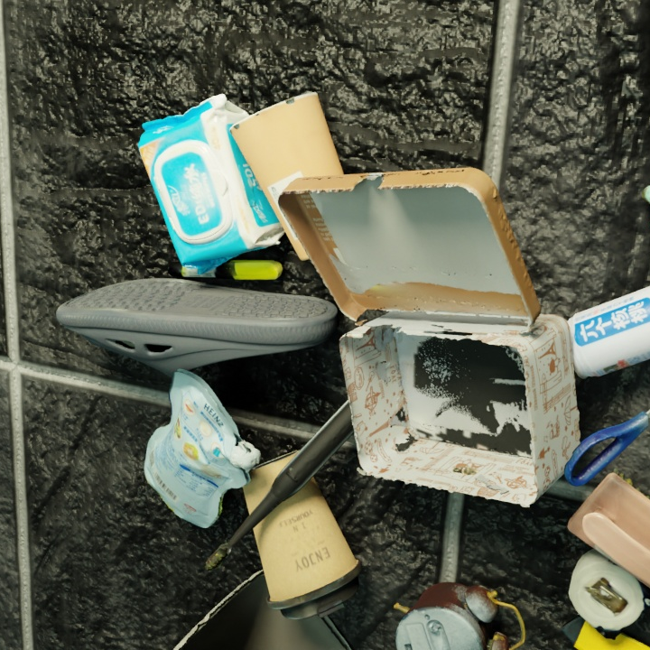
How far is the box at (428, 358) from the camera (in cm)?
62.9
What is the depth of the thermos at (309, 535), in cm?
77.0
